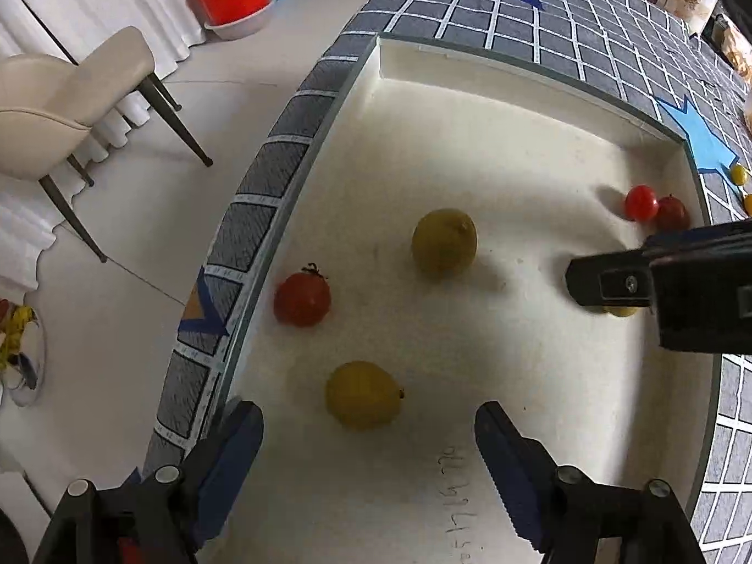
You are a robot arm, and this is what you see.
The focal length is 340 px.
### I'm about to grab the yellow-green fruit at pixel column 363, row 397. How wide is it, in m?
0.03 metres

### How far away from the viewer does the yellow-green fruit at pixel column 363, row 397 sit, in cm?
11 centimetres

